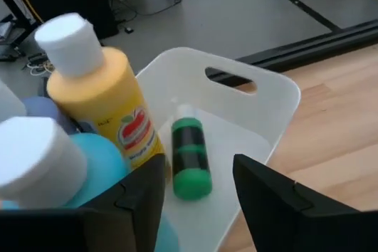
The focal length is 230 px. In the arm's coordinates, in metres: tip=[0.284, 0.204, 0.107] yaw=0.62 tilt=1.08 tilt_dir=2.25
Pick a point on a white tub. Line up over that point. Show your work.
White tub: at (263, 102)
Going straight down, the gripper lands at: (208, 238)
Error right in the image ≈ 0.062 m
Error up in the image ≈ 0.106 m
Image right, in the arm's axes = (cos(yaw), sin(yaw)) = (cos(0.62), sin(0.62)) = (0.814, 0.581)
Image up, in the arm's axes = (-sin(yaw), cos(yaw)) = (-0.581, 0.814)
Move = error right × image right + error up × image up = 0.062 × (0.814, 0.581) + 0.106 × (-0.581, 0.814) = (-0.011, 0.122) m
Target = tip + move = (0.284, 0.204) + (-0.011, 0.122) = (0.273, 0.326) m
Distance to move = √((-0.011)² + 0.122²) = 0.122 m
Lined up before the move (within 0.02 m)? 0.122 ≥ 0.02, so no
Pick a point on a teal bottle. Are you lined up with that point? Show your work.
Teal bottle: at (58, 174)
Going straight down, the gripper lands at: (208, 238)
Error right in the image ≈ -0.043 m
Error up in the image ≈ -0.024 m, after correcting for the viewing angle (in raw pixels, the point is above the landing spot)
Image right, in the arm's axes = (cos(yaw), sin(yaw)) = (cos(0.62), sin(0.62)) = (0.814, 0.581)
Image up, in the arm's axes = (-sin(yaw), cos(yaw)) = (-0.581, 0.814)
Move = error right × image right + error up × image up = -0.043 × (0.814, 0.581) + (-0.024) × (-0.581, 0.814) = (-0.021, -0.045) m
Target = tip + move = (0.284, 0.204) + (-0.021, -0.045) = (0.263, 0.159) m
Distance to move = √((-0.021)² + (-0.045)²) = 0.050 m
Lined up (within 0.02 m)? 0.050 ≥ 0.02, so no
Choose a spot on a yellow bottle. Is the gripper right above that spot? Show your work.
Yellow bottle: at (103, 102)
Going straight down, the gripper lands at: (208, 238)
Error right in the image ≈ -0.051 m
Error up in the image ≈ 0.034 m
Image right, in the arm's axes = (cos(yaw), sin(yaw)) = (cos(0.62), sin(0.62)) = (0.814, 0.581)
Image up, in the arm's axes = (-sin(yaw), cos(yaw)) = (-0.581, 0.814)
Move = error right × image right + error up × image up = -0.051 × (0.814, 0.581) + 0.034 × (-0.581, 0.814) = (-0.061, -0.002) m
Target = tip + move = (0.284, 0.204) + (-0.061, -0.002) = (0.223, 0.202) m
Distance to move = √((-0.061)² + (-0.002)²) = 0.061 m
Lined up (within 0.02 m)? 0.061 ≥ 0.02, so no
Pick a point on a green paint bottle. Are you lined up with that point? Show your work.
Green paint bottle: at (190, 159)
Going straight down, the gripper lands at: (208, 238)
Error right in the image ≈ -0.011 m
Error up in the image ≈ 0.058 m
Image right, in the arm's axes = (cos(yaw), sin(yaw)) = (cos(0.62), sin(0.62)) = (0.814, 0.581)
Image up, in the arm's axes = (-sin(yaw), cos(yaw)) = (-0.581, 0.814)
Move = error right × image right + error up × image up = -0.011 × (0.814, 0.581) + 0.058 × (-0.581, 0.814) = (-0.043, 0.041) m
Target = tip + move = (0.284, 0.204) + (-0.043, 0.041) = (0.241, 0.245) m
Distance to move = √((-0.043)² + 0.041²) = 0.059 m
Lined up (within 0.02 m)? 0.059 ≥ 0.02, so no
